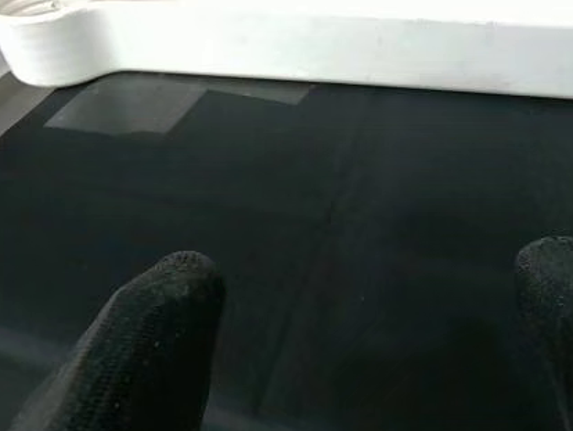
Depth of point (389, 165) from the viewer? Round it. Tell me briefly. 24 centimetres from the camera.
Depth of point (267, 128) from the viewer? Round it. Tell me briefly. 27 centimetres from the camera.
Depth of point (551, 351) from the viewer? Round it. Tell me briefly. 8 centimetres from the camera.
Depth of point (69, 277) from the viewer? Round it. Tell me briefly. 21 centimetres from the camera.
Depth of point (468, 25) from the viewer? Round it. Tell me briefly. 25 centimetres from the camera.
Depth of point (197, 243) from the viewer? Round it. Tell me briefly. 22 centimetres from the camera.
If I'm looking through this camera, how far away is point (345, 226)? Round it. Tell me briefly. Maybe 22 centimetres.
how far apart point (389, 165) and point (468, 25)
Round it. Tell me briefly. Around 8 centimetres.
